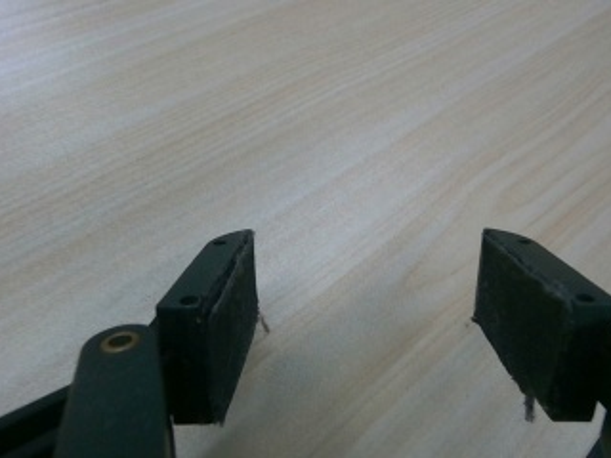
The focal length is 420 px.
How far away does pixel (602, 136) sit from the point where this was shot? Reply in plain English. Roughly 0.173 metres.
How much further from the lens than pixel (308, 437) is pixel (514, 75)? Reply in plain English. The gap is 0.078 metres.
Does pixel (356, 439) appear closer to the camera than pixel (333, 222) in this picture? Yes
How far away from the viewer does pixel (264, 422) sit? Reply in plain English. Roughly 0.106 metres from the viewpoint.
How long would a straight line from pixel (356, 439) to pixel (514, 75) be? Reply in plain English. ~0.169 metres
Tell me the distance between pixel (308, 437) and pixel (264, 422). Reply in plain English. That's roughly 0.012 metres.
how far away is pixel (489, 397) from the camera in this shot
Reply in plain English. Approximately 0.116 metres.
